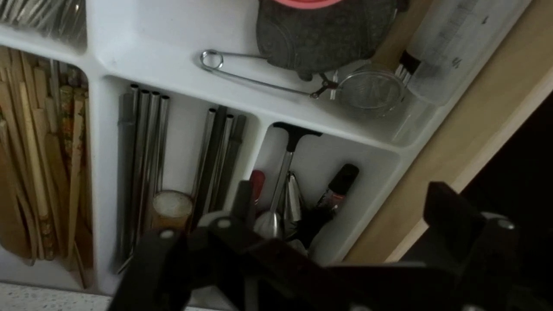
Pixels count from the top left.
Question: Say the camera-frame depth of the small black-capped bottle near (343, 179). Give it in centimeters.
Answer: 30.4

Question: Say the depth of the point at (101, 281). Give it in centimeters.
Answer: 35.6

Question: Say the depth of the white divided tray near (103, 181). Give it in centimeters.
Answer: 27.8

